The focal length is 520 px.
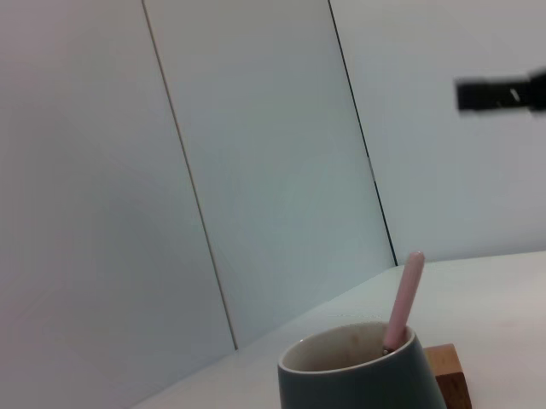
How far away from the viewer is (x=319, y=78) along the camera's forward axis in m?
0.945

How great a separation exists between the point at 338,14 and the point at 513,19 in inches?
12.85

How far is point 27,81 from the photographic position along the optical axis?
22.48 inches

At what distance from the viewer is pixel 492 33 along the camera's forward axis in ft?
2.664

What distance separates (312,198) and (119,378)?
43.0 cm

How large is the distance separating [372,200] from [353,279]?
17.0cm

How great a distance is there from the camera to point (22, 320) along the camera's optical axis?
0.525 m

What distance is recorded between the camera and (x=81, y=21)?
0.630m

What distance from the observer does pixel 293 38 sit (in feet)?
2.997

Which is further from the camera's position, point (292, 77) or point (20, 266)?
point (292, 77)

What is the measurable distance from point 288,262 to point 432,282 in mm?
219

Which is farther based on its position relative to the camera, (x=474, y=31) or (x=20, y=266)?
(x=474, y=31)

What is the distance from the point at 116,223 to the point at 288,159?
1.086 feet

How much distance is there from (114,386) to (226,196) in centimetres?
29.0

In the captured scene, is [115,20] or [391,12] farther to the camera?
[391,12]

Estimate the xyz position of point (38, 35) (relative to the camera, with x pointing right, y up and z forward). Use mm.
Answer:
(-257, 193, 590)

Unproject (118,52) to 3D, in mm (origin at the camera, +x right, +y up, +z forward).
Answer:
(-187, 195, 659)

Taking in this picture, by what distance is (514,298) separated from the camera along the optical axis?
60.4 cm

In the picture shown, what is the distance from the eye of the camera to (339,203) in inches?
36.43

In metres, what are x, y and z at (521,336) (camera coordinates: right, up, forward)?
(0.235, -0.120, 0.486)

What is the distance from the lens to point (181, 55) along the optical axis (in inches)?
28.77
